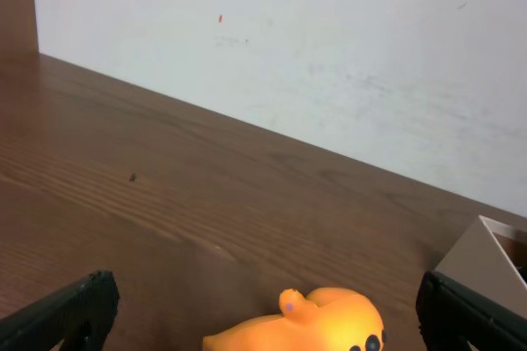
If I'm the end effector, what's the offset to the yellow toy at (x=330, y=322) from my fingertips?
Estimate: 0.046 m right, 0.108 m down and 0.076 m forward.
